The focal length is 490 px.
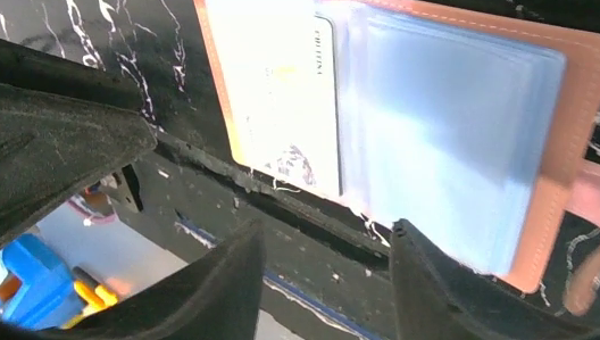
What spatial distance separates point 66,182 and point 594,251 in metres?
0.175

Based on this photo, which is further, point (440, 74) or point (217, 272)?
point (440, 74)

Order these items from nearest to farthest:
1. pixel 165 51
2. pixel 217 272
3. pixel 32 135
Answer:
pixel 217 272 → pixel 32 135 → pixel 165 51

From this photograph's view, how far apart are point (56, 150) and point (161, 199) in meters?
0.243

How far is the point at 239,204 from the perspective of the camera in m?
0.316

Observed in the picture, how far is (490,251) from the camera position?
0.181 meters

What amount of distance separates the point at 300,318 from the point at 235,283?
261 mm

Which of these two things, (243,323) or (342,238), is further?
(342,238)

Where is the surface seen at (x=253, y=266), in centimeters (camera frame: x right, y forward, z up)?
(-1.1, 12.5, -2.4)

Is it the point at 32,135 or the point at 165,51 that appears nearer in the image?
the point at 32,135

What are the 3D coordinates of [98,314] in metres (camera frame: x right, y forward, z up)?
(-0.032, 0.080, -0.023)

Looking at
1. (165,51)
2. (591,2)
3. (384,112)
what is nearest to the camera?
(591,2)

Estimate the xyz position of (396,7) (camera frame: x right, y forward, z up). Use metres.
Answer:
(0.031, 0.154, 0.052)

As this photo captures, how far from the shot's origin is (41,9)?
0.317 meters

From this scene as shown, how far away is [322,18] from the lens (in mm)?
171

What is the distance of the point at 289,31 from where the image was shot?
18.3cm

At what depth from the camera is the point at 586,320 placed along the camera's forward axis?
184 mm

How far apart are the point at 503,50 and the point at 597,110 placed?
1.21 inches

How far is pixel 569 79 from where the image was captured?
12.9 centimetres

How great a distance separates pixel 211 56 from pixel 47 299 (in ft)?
2.232

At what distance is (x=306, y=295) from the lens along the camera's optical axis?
329 mm

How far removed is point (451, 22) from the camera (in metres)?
0.144

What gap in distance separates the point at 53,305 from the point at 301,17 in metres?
0.755
